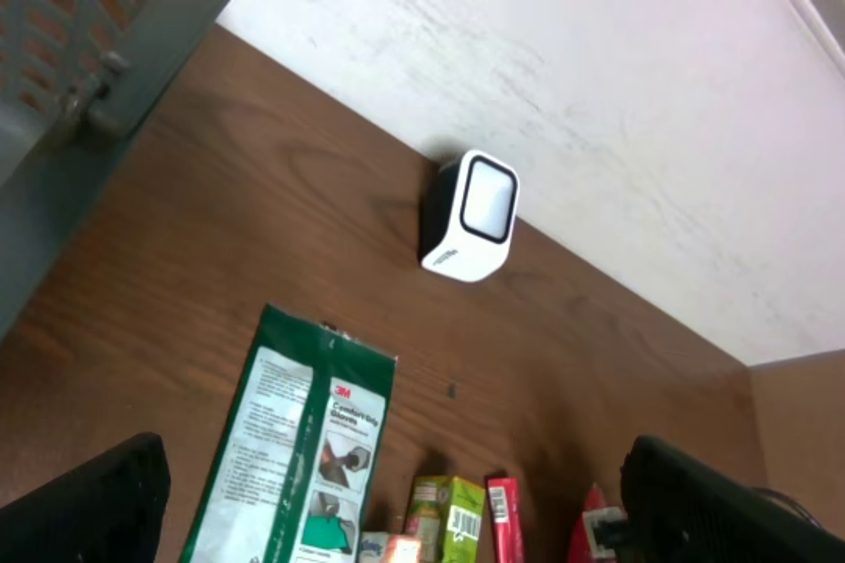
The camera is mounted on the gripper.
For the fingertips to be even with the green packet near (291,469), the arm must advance twenty-two centimetres.
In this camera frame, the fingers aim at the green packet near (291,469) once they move down.
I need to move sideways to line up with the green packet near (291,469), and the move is eight centimetres left.
